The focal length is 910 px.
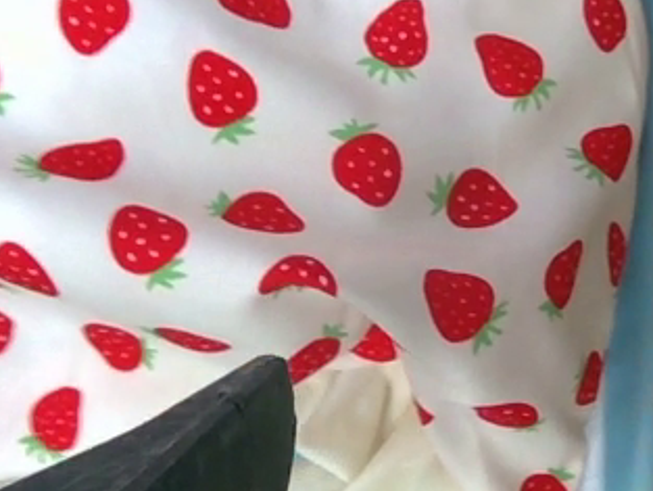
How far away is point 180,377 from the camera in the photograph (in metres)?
0.236

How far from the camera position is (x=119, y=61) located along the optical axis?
0.225 meters

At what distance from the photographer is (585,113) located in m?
0.223

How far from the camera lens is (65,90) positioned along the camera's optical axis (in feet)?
0.741

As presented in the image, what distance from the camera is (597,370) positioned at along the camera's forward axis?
0.233 meters

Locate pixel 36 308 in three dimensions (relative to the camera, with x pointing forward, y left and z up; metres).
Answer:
(0.251, 0.071, -0.016)

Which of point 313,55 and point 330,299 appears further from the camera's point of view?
point 313,55

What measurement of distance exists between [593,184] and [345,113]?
65mm

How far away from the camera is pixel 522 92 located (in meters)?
0.220

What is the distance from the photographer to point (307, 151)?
21.7 centimetres

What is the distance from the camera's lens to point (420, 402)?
0.219m

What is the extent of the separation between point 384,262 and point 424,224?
1.6 centimetres

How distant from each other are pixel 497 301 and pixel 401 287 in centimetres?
2.3

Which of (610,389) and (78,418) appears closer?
(78,418)

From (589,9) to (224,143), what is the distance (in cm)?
9.7

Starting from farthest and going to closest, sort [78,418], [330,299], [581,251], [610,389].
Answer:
[610,389] > [78,418] > [581,251] > [330,299]

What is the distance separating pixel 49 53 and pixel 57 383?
8.3cm

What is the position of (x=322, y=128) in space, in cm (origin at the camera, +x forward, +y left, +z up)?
(21.8, 0.0, 2.7)

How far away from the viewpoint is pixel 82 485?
0.326 ft

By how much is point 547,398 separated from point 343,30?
0.104m

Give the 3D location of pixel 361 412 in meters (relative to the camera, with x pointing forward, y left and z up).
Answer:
(0.256, -0.011, -0.047)

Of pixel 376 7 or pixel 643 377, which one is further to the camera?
pixel 643 377

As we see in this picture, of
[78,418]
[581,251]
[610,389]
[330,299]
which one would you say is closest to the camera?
[330,299]
